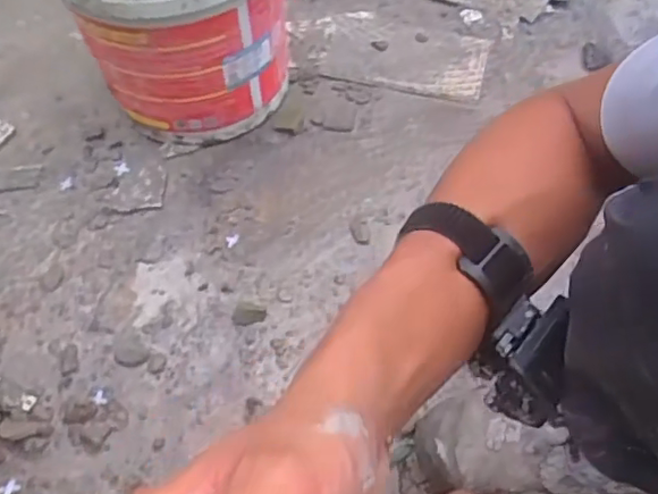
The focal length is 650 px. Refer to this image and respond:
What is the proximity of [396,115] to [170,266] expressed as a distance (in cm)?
34.3

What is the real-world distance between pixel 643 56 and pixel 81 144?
72.0cm

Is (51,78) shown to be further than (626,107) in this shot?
Yes

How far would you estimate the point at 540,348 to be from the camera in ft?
1.021

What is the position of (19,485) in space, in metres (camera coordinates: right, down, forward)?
(-0.280, 0.216, 0.646)

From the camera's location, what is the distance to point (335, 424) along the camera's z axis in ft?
0.713

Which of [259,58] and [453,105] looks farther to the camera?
[453,105]

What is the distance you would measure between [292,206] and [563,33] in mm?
471

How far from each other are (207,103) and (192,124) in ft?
0.135

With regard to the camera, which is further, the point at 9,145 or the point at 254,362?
the point at 9,145

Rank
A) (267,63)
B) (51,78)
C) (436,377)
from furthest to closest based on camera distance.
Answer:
1. (51,78)
2. (267,63)
3. (436,377)

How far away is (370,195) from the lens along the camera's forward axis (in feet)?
2.597

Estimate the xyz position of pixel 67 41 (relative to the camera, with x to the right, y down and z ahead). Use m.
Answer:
(-0.359, -0.284, 0.919)

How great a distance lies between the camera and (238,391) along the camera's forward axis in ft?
2.240

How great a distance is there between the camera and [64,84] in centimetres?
90.1

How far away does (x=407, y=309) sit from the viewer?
283mm

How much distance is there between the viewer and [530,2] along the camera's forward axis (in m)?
0.916

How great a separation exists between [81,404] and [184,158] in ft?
1.025

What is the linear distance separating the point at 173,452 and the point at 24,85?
1.797ft

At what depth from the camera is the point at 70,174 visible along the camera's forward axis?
0.832m

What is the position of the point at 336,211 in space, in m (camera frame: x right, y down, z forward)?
(0.009, -0.043, 0.785)

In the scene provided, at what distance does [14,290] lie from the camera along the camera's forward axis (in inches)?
29.75

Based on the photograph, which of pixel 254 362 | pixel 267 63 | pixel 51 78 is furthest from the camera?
pixel 51 78
